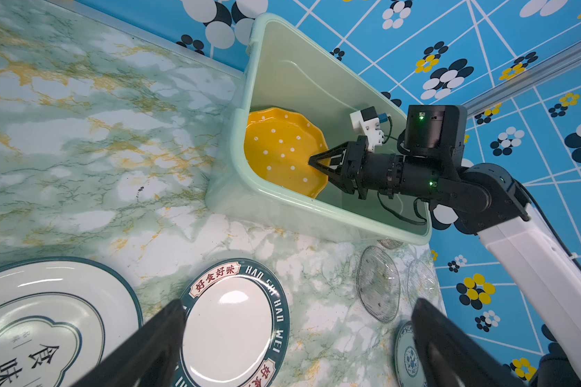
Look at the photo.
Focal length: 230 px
- lateral offset of the yellow scalloped dotted plate seen at (280, 150) from the gripper fingers (cm)? Answer in JSON. Positive means left.
- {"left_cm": 2.5}
- Determine the axial distance between the fingertips and the yellow scalloped dotted plate seen at (280, 150). In cm, please. Answer in JSON.
- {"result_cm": 34.0}
